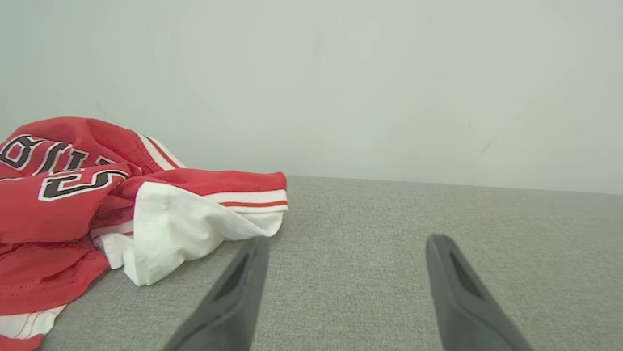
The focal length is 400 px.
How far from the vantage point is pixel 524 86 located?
592 mm

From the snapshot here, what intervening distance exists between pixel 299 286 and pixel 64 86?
561 mm

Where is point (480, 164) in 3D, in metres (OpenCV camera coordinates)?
(0.281, -0.019, 0.640)

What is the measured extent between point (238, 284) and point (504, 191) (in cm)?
44.1

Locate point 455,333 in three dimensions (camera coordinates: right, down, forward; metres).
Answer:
(0.031, 0.034, 0.079)

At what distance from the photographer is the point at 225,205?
300mm

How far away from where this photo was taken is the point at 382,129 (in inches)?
24.90

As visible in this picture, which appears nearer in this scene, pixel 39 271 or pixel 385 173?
pixel 39 271

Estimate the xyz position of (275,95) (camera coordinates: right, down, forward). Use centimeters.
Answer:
(-5.3, -12.0, 62.6)

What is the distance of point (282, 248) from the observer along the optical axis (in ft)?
1.054

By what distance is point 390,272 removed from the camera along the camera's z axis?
0.291 metres

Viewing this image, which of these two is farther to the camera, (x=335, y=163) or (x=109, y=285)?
(x=335, y=163)

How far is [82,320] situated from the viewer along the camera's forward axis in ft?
0.824

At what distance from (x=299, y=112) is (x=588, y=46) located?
1.433ft

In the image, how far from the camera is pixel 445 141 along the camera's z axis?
0.631 m

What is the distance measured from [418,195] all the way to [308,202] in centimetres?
12.7

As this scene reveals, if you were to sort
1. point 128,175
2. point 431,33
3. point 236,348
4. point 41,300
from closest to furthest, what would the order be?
point 236,348
point 41,300
point 128,175
point 431,33

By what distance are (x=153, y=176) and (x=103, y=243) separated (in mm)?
61

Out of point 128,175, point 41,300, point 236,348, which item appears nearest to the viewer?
point 236,348

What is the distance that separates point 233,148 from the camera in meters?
0.660

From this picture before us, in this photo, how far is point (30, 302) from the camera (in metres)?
0.251

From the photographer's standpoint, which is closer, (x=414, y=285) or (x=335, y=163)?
(x=414, y=285)

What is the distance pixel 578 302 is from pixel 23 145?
0.460m
